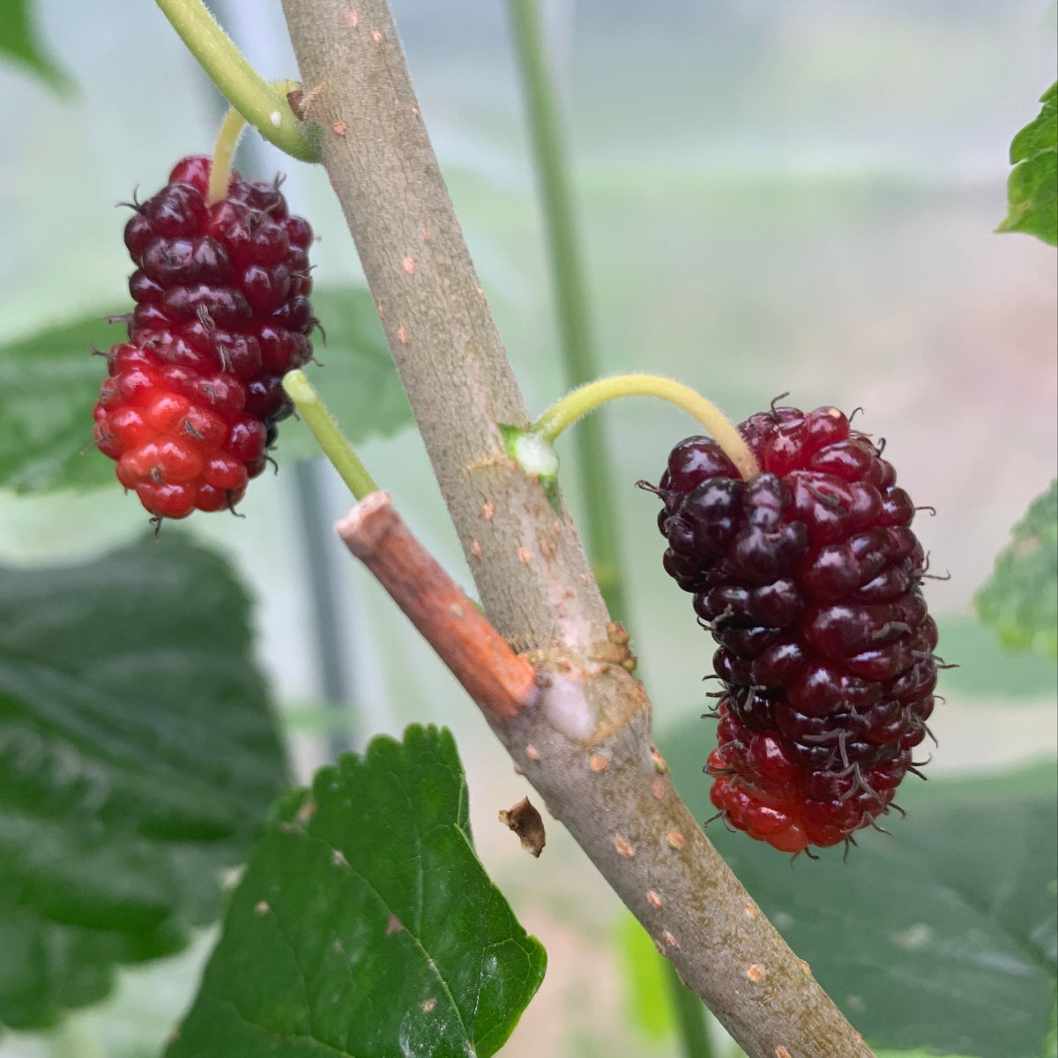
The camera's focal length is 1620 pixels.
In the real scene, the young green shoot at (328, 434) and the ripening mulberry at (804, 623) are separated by 0.034 m, point to point.
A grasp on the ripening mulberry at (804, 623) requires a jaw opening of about 0.015 m.
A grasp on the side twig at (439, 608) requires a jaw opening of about 0.004 m.
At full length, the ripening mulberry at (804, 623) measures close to 0.030 m.
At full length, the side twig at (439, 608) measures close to 0.017 m.
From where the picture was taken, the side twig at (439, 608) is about 0.103 m away.
